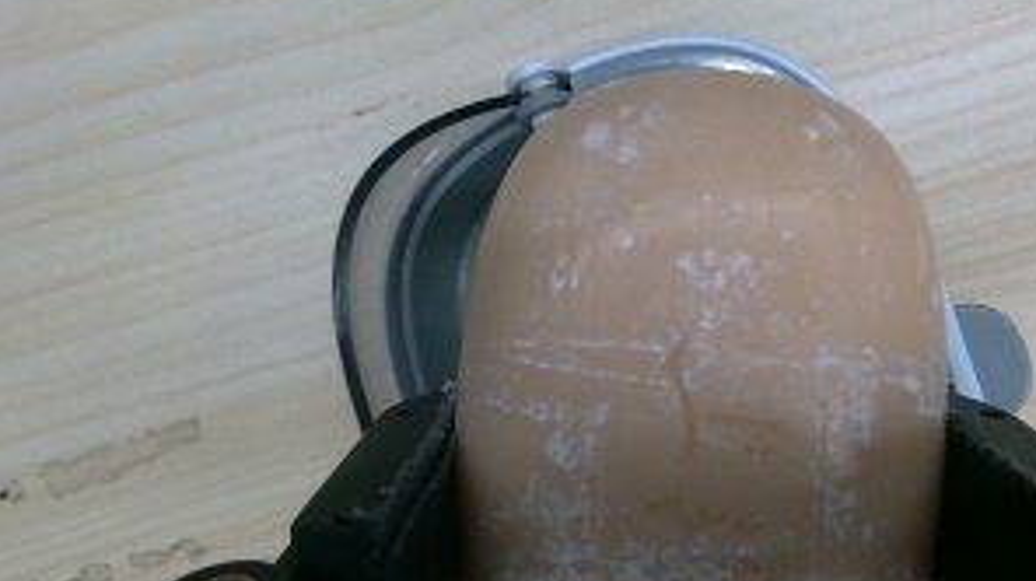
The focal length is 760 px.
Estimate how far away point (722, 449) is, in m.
0.074
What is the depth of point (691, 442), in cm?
7.4
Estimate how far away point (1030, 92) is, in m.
0.160
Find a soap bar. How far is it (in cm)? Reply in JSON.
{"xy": [701, 369], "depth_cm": 7.4}
